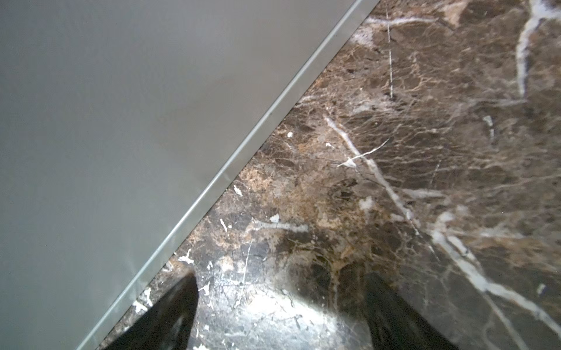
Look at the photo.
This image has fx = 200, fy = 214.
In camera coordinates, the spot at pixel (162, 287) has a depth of 16.1 centimeters.
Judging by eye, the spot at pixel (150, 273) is 16.5 centimeters from the camera.
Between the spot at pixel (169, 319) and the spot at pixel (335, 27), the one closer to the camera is the spot at pixel (169, 319).
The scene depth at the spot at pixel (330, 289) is 12.4 centimeters.
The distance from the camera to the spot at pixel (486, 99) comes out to 11.3 centimeters.
